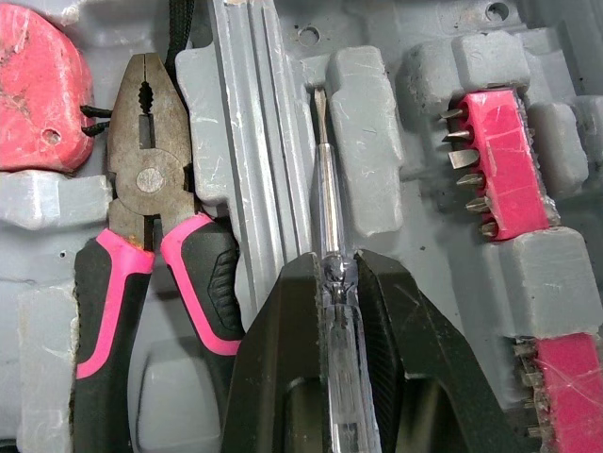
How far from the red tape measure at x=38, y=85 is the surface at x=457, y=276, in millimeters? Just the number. 147
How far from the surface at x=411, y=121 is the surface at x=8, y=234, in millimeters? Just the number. 141
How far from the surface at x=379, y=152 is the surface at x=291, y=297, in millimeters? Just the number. 61
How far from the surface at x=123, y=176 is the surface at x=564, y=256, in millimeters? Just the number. 136
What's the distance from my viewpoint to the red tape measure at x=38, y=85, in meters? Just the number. 0.118
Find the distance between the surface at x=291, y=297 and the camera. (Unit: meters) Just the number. 0.078
